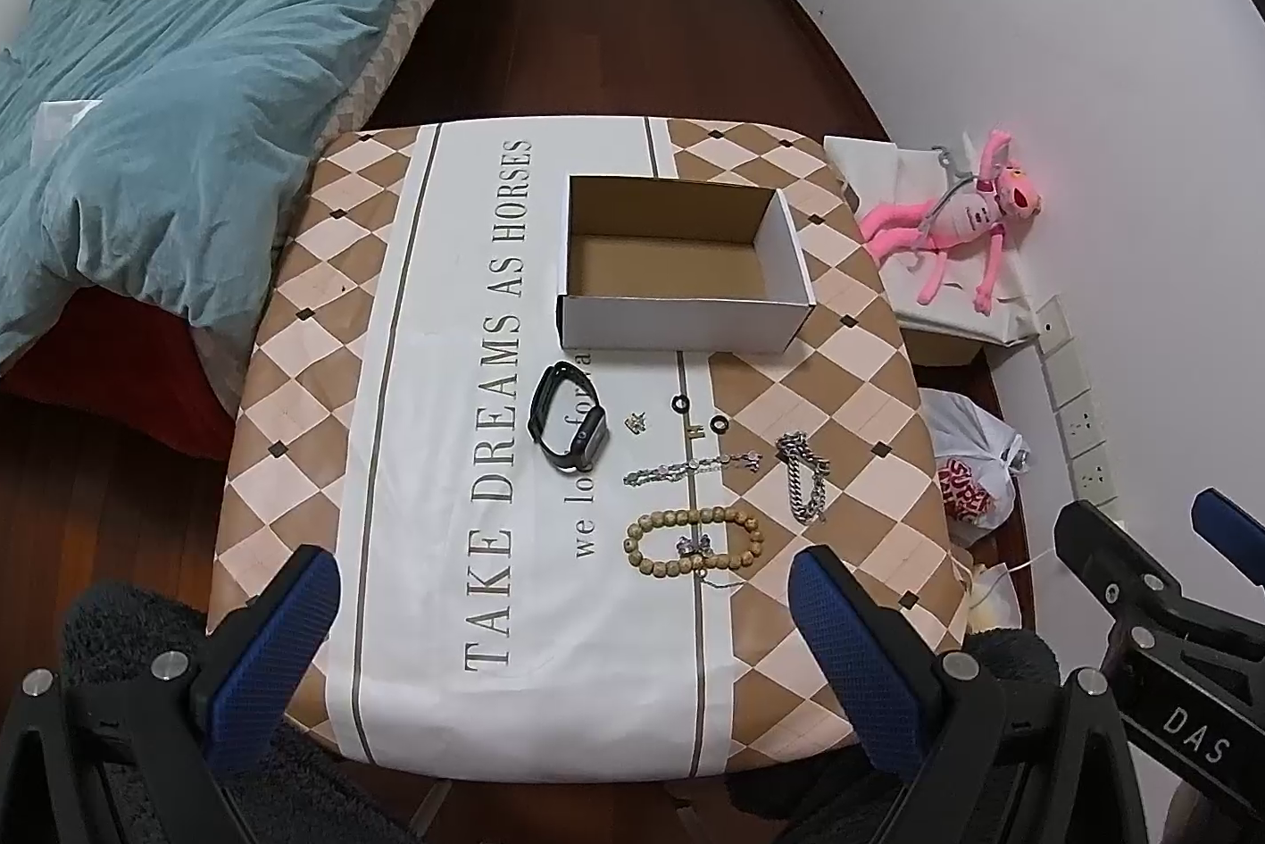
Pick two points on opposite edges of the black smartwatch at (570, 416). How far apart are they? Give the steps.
Physical size ≈ 6.6 cm
Edge pixels: (549, 459), (589, 379)
Size in the image = √((589 − 549)² + (459 − 379)²) = 89 px
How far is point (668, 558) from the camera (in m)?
0.349
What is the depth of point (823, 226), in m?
0.479
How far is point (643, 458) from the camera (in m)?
0.380
